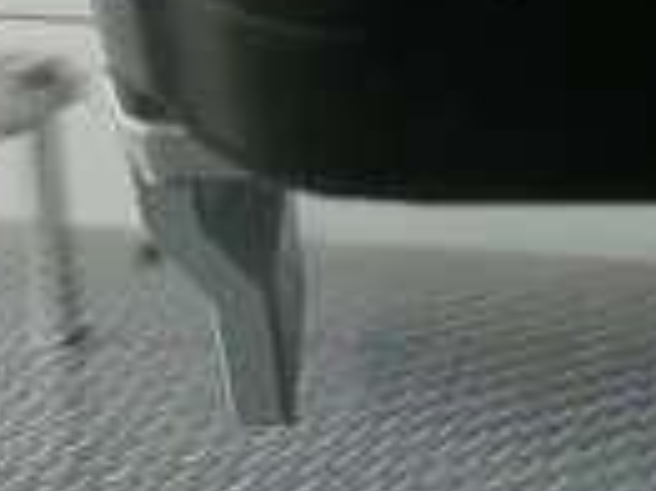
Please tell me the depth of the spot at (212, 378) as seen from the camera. 570 millimetres.
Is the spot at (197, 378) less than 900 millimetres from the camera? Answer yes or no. Yes.
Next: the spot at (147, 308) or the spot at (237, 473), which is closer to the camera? The spot at (237, 473).
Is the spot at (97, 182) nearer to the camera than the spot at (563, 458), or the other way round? The spot at (563, 458).
